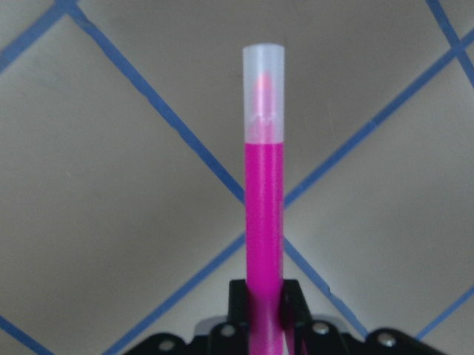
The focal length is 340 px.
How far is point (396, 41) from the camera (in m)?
0.303
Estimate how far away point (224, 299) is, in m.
0.341
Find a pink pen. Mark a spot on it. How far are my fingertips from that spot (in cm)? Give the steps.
Where the fingertips would meet: pixel (263, 301), depth ≈ 16.0 cm
Pink pen: pixel (264, 59), depth ≈ 13.8 cm
Ahead = object depth - fingertip depth = 13.8 - 16.0 = -2.2 cm
Right of the fingertips ≈ -0.2 cm
Down from the fingertips ≈ -10.5 cm
Total distance = √(ahead² + right² + down²) = √((-2.2)² + (-0.2)² + (-10.5)²) = 10.7 cm
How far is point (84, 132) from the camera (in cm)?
28.1
